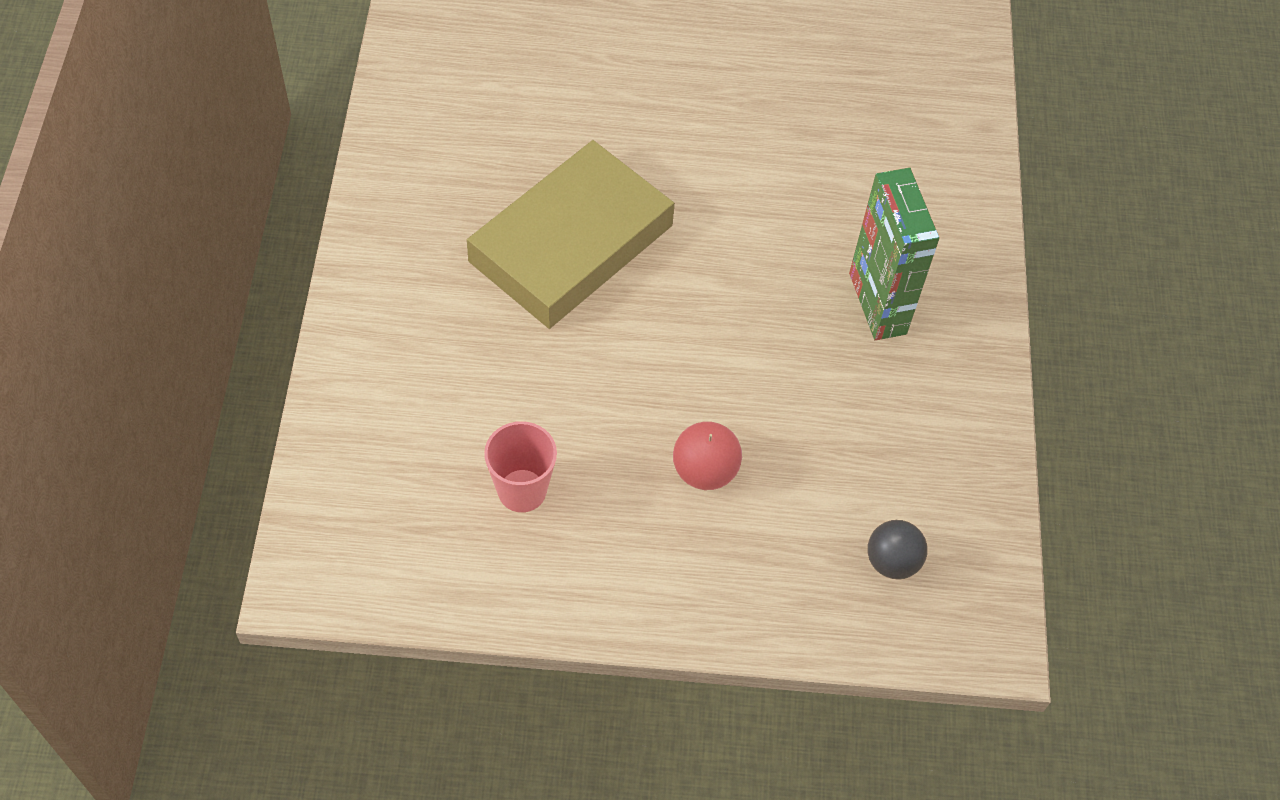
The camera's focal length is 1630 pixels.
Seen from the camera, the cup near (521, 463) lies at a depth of 160 cm.
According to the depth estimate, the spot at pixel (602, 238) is 171 cm from the camera.
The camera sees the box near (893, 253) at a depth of 160 cm.
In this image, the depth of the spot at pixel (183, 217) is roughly 210 cm.
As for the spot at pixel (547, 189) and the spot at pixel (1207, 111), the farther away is the spot at pixel (1207, 111).
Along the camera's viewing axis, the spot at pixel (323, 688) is 216 cm out.
